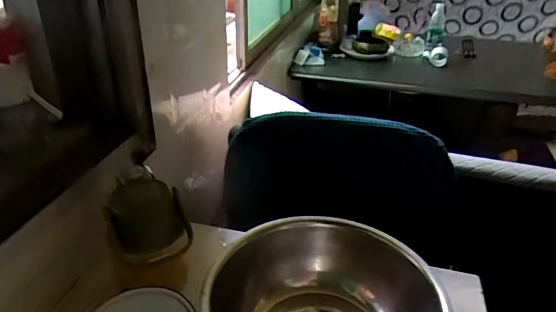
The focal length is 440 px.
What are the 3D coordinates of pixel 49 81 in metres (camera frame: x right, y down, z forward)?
(-0.366, -0.119, 0.699)

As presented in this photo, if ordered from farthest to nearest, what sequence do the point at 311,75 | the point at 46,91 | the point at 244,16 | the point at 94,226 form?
the point at 311,75
the point at 244,16
the point at 46,91
the point at 94,226

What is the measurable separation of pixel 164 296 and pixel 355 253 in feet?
0.856

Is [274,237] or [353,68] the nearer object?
[274,237]

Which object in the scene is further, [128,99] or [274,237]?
[128,99]

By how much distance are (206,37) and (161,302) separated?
0.711 meters

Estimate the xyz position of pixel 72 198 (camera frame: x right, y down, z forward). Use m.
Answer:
(-0.289, 0.059, 0.614)

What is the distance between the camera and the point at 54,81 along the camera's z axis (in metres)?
0.699

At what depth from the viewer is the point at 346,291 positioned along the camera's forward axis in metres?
0.620

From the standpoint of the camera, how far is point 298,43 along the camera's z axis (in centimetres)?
187.3

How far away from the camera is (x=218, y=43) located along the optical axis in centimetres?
106.6

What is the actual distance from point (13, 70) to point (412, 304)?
0.600m

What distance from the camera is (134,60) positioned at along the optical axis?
69.2 centimetres

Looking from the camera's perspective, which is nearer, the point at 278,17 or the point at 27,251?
the point at 27,251

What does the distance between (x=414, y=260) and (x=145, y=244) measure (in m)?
0.351

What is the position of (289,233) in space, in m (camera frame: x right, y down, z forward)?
(0.016, 0.112, 0.627)

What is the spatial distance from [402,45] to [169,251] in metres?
1.648

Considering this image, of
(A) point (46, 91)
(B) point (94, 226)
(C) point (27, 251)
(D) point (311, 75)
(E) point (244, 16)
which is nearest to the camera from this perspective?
(C) point (27, 251)

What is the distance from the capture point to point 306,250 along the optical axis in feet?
2.075

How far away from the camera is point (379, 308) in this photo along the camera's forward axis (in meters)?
0.572

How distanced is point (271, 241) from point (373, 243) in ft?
0.470

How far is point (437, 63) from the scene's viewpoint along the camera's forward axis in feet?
5.855

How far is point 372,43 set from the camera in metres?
1.860
